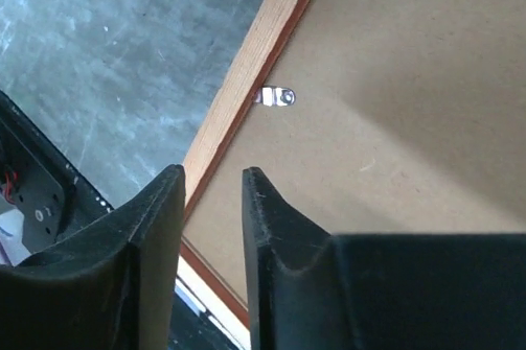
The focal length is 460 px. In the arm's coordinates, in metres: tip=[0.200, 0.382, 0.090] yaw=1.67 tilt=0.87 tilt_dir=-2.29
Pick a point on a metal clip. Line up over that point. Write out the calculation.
Metal clip: at (273, 95)
Where the gripper would land: (314, 129)
Offset right in the picture ≈ -0.020 m
Offset up in the picture ≈ 0.012 m
Picture right, in the arm's axes = (cos(yaw), sin(yaw)) = (cos(1.67), sin(1.67)) = (-0.099, 0.995)
Picture up, in the arm's axes = (-sin(yaw), cos(yaw)) = (-0.995, -0.099)
Move = offset right × picture right + offset up × picture up = -0.020 × (-0.099, 0.995) + 0.012 × (-0.995, -0.099) = (-0.010, -0.021) m
New position = tip + move = (0.200, 0.382) + (-0.010, -0.021) = (0.190, 0.361) m
Distance to move = √((-0.010)² + (-0.021)²) = 0.023 m
Lined up before moving (within 0.02 m)? 0.023 ≥ 0.02, so no
